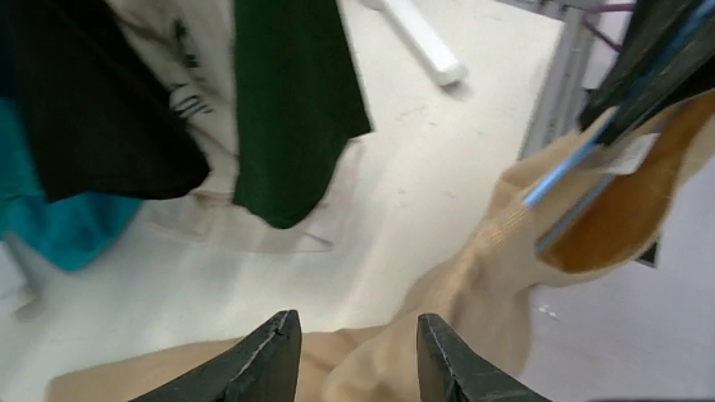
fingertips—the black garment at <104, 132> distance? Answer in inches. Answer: Roughly 9.8 inches
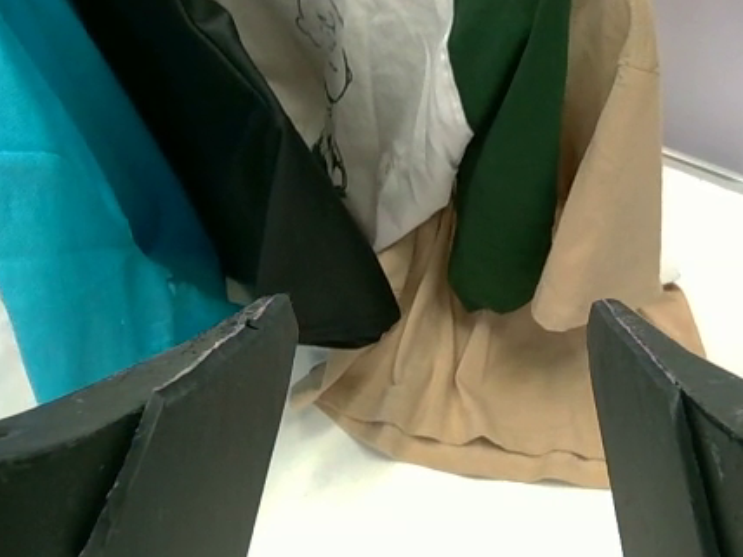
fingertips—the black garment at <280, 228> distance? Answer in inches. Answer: Roughly 9.1 inches
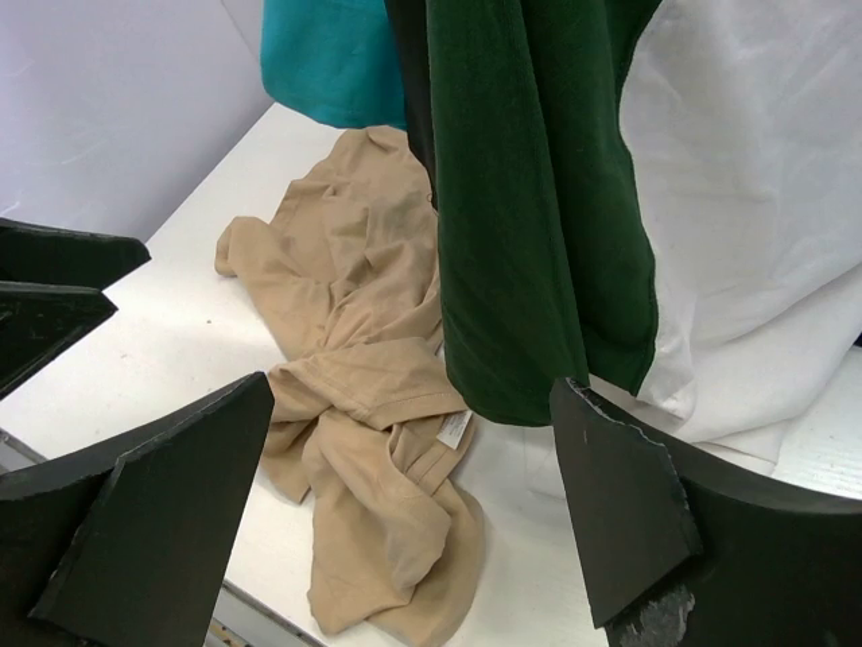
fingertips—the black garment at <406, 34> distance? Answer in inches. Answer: Roughly 7.8 inches
